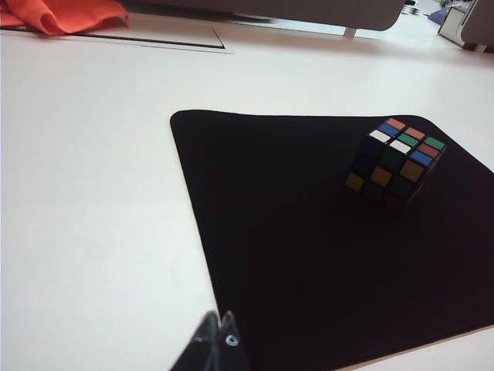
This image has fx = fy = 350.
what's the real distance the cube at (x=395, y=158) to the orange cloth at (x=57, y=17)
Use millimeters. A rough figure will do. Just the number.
478
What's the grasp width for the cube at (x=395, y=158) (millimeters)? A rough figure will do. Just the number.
60
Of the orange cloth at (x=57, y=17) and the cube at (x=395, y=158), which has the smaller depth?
cube
